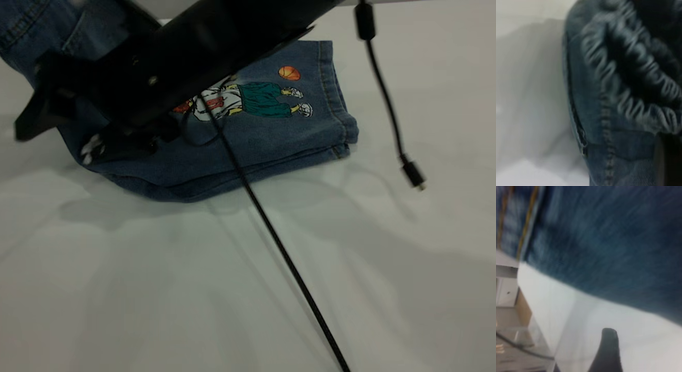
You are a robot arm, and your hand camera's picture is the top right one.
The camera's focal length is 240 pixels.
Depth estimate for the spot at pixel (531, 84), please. It's about 322 mm away.
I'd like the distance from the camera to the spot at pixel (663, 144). Close to 111 mm.
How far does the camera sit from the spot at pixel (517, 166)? Roughly 304 mm.
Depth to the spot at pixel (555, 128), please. The spot at pixel (555, 128) sits about 334 mm away.
